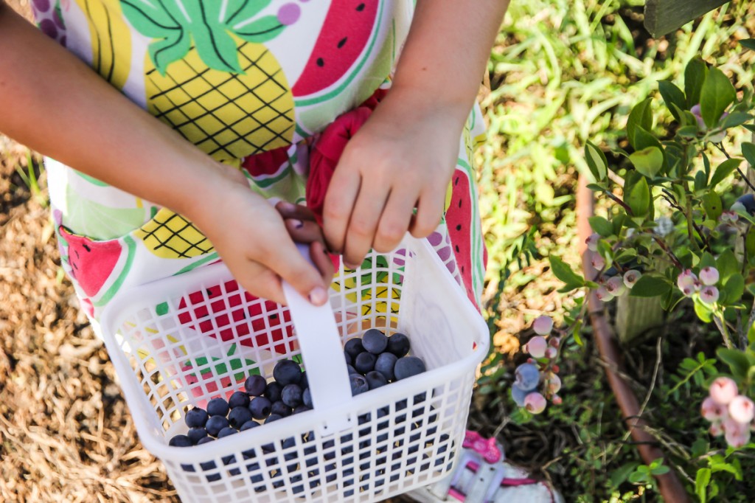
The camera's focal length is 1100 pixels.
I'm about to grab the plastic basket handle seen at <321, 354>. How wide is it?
0.7 inches
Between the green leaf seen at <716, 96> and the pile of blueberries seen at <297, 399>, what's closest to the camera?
the green leaf
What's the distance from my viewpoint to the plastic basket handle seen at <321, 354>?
20.1 inches
